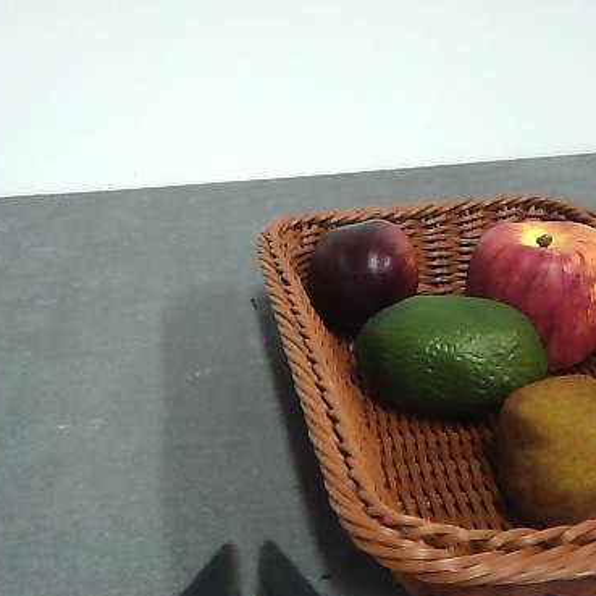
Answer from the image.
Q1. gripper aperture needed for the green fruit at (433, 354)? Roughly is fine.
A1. Looks like 0.05 m.

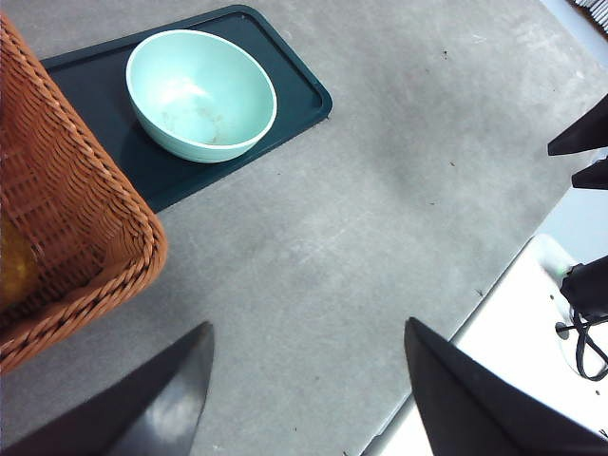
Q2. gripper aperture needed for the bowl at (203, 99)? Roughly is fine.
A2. Looks like 0.12 m.

